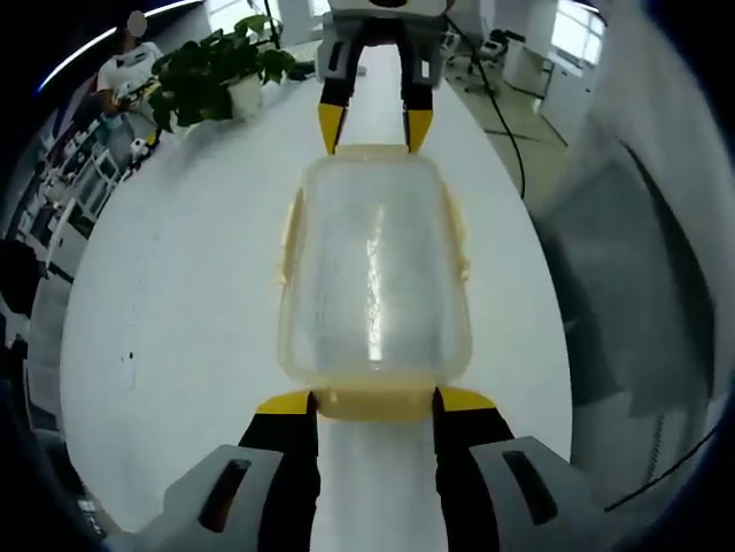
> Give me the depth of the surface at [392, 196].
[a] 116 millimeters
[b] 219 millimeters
[b]
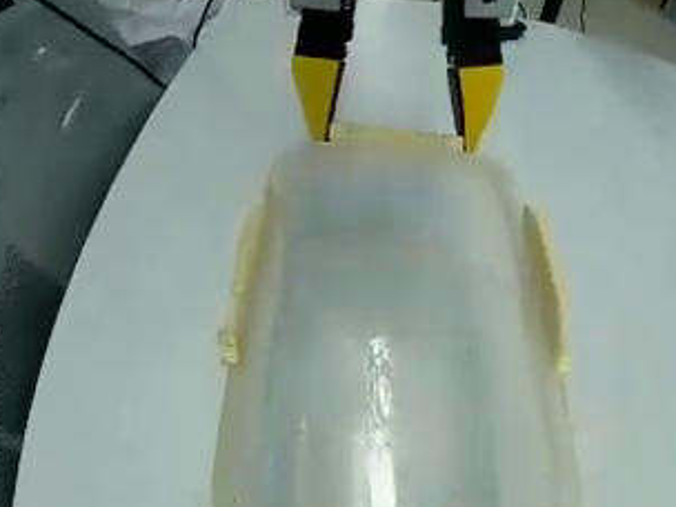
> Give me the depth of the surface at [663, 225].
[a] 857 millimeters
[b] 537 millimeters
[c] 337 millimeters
[c]
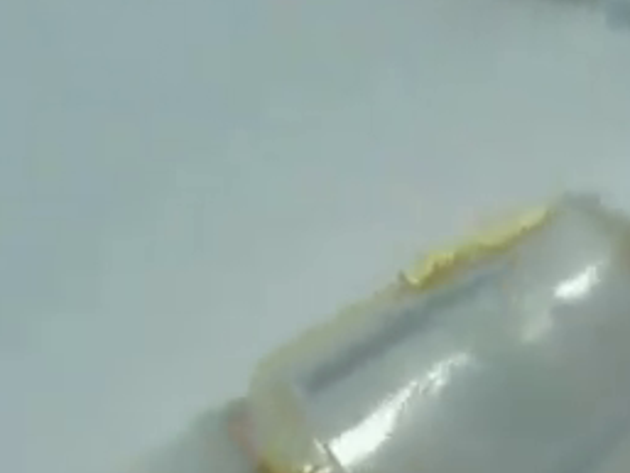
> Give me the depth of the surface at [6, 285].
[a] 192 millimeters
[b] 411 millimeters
[a]
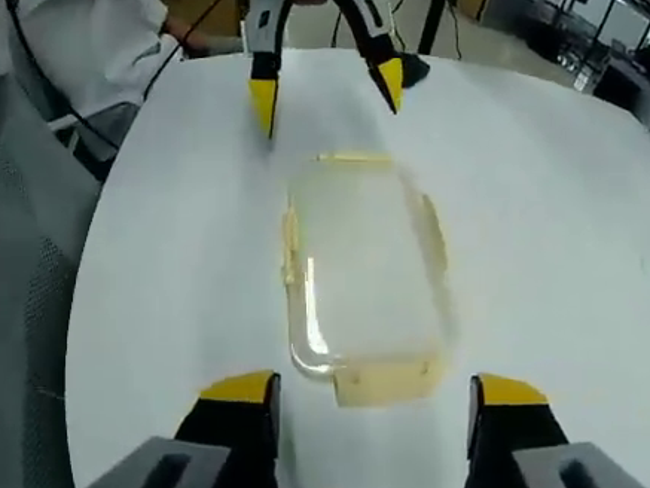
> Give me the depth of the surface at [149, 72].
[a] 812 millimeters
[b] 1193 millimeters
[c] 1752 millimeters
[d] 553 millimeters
[d]
